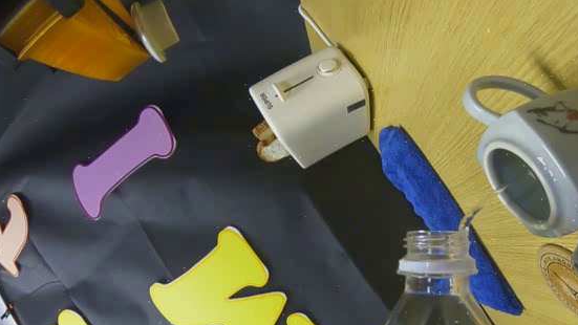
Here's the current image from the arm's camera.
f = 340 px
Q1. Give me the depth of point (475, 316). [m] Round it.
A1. approximately 0.08 m

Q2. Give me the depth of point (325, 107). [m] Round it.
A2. approximately 0.46 m

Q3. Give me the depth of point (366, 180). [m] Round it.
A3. approximately 0.62 m

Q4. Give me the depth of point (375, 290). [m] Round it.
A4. approximately 0.56 m

